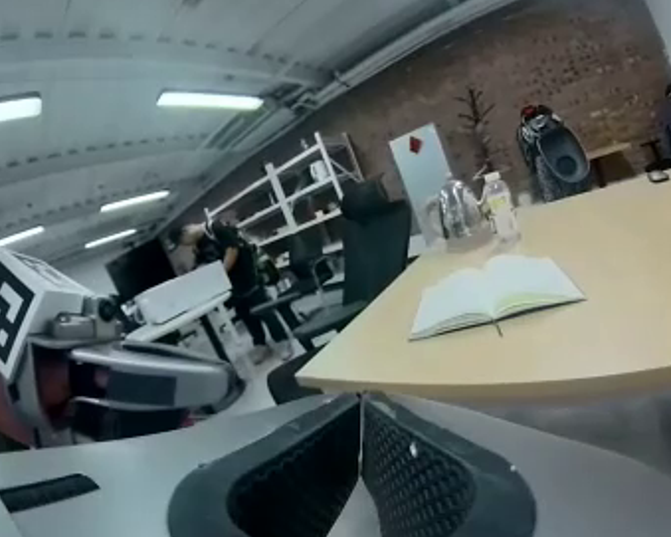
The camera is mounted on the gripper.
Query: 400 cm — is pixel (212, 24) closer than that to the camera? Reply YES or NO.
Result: YES
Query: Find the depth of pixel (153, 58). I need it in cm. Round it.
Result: roughly 191 cm
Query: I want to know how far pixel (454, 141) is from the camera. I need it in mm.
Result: roughly 3065 mm
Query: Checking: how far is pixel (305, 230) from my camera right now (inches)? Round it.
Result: roughly 154 in
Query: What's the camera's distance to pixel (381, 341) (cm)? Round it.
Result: roughly 53 cm
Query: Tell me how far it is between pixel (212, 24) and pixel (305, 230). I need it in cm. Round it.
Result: roughly 255 cm
